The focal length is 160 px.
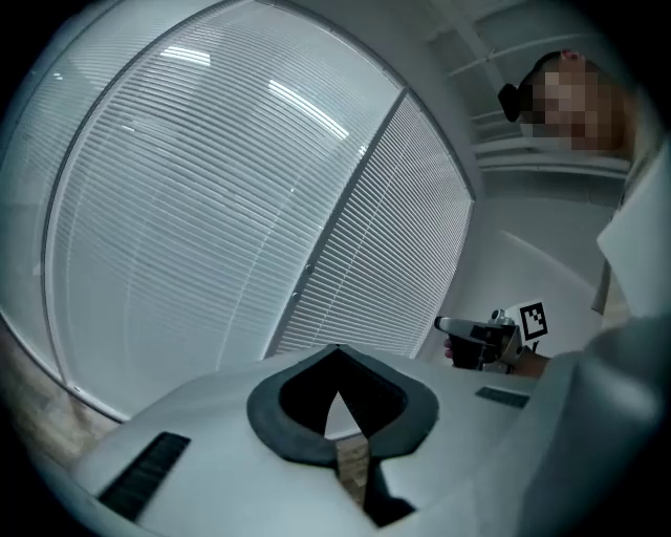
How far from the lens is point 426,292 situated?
3.367 feet

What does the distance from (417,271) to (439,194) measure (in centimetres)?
55.7

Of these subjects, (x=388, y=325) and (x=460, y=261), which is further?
(x=460, y=261)

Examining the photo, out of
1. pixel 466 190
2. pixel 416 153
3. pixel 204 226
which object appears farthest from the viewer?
pixel 466 190

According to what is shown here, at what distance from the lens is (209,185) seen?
1.235ft

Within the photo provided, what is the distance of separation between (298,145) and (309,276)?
48.5cm

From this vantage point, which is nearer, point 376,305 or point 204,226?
point 204,226

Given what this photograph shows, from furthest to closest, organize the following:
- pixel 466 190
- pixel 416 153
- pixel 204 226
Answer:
pixel 466 190 → pixel 416 153 → pixel 204 226

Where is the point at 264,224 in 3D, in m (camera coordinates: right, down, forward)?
(-0.240, -0.144, 0.485)

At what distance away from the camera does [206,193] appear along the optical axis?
0.378m

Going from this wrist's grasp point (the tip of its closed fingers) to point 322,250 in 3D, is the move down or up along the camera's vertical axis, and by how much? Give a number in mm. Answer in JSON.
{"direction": "up", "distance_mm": 123}

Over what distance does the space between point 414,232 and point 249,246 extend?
32.60 inches

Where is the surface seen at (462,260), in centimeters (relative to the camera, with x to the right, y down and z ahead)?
(118.6, -7.5, 126.4)

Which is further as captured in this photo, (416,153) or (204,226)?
(416,153)

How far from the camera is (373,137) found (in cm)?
58.9

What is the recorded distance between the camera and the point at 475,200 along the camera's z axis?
121.4cm

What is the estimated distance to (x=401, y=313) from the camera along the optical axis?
0.927 meters

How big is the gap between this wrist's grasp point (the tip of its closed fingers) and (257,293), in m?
0.497

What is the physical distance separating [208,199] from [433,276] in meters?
1.301

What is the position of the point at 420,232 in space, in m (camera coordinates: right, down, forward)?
(0.501, -0.218, 0.870)

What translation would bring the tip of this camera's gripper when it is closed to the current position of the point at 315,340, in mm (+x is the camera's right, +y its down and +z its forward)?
(-107, 267, 554)

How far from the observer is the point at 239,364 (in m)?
0.518

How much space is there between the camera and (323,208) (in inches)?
22.31

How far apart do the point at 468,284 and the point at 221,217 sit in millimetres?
1903

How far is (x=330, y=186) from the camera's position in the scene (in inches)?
22.07

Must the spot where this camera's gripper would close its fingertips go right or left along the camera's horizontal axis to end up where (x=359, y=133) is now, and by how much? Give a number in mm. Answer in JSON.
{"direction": "right", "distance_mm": 86}

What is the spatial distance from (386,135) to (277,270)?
0.803 meters
